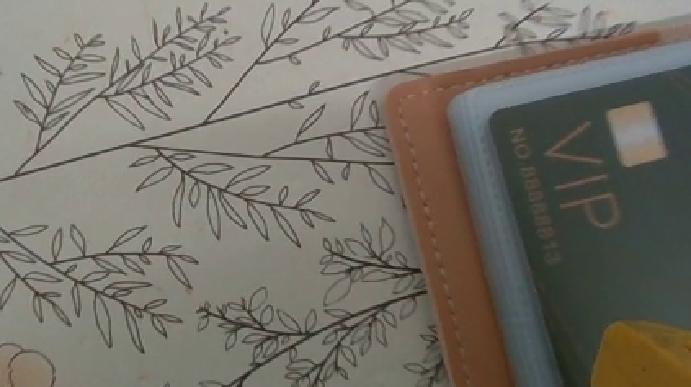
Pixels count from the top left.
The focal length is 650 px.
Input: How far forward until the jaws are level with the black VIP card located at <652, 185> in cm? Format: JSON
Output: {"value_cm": 3.2}
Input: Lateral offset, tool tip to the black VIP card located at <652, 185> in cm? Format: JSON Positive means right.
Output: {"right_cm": 6.9}
